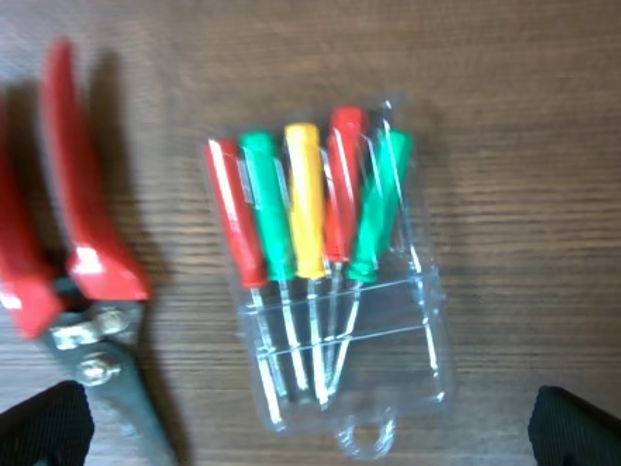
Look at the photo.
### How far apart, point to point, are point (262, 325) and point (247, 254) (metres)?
0.032

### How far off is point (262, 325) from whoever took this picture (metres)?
0.176

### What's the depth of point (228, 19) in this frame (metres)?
0.168

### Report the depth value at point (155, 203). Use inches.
6.9

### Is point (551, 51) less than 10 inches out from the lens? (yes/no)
Yes.

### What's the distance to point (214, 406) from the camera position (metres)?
0.180

